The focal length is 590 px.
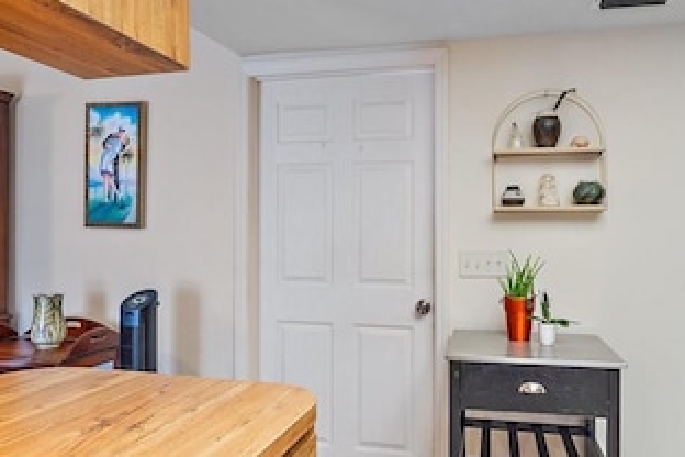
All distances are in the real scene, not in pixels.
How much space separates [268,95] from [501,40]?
1131 mm

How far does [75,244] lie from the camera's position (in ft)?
9.90

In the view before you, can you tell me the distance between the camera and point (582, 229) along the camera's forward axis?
2.42 meters

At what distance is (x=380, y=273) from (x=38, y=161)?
1.81 metres

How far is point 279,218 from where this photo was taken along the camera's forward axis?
115 inches

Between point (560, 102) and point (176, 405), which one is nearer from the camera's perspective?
point (176, 405)

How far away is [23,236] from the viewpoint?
121 inches

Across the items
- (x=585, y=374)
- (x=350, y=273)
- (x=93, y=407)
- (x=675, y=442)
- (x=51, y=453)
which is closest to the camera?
(x=51, y=453)

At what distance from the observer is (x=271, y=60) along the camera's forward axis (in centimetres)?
285

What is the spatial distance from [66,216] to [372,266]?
5.06ft

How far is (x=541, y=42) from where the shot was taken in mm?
2506

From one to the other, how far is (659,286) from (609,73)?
2.98 ft

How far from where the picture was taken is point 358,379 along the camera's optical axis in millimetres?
2782

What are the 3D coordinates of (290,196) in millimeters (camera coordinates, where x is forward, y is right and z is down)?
(2910, -239, -147)

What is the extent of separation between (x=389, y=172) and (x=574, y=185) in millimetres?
826

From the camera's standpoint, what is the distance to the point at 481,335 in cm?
241

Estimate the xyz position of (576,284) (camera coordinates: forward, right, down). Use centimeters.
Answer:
(241, 100, 24)

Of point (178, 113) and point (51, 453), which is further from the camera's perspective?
point (178, 113)

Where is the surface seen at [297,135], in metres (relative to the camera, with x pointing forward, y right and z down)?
(2.91, -0.21, -0.44)

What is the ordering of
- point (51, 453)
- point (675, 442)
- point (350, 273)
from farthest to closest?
point (350, 273)
point (675, 442)
point (51, 453)

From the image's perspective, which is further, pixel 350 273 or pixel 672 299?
pixel 350 273

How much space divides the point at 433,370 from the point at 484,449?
1.89 ft

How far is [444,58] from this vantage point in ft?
8.54
